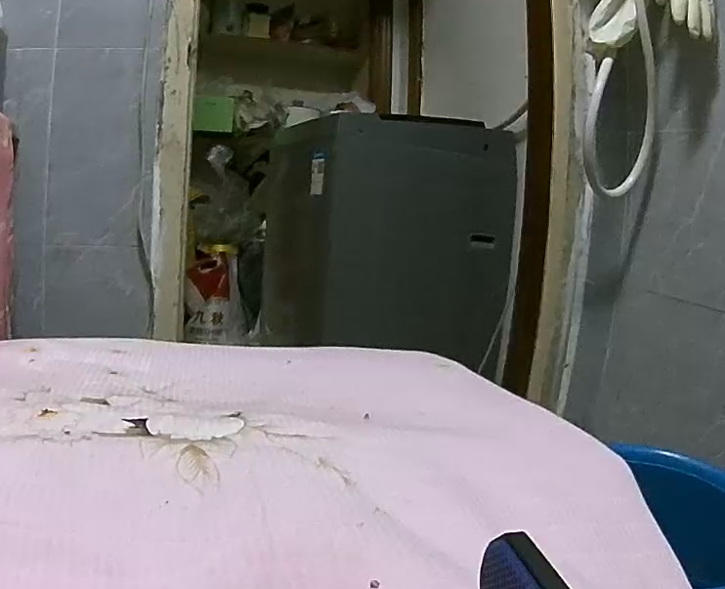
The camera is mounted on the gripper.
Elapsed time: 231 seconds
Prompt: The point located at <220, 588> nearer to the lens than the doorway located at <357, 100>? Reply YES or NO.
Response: YES.

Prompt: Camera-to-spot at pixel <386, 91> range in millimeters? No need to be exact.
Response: 2155 mm or so.

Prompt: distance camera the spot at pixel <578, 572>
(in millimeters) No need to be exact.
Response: About 228 mm from the camera.

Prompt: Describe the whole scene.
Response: A pink surface with a faded floral pattern fills the foreground, with a dark object at its bottom edge and a blue plastic container to the right. Behind it, a worn door frame opens onto a cluttered space with a large grey appliance, bags and shelves. The walls on either side are grey tile, and a white hose and pale gloves hang at the upper right.

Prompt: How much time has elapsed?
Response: 231 seconds have elapsed.

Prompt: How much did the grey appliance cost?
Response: Can't tell from the photo.

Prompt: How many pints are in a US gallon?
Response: Eight pints.

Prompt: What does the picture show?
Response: It shows a pink floral surface in front of a doorway, with a large grey appliance and cluttered storage beyond it.

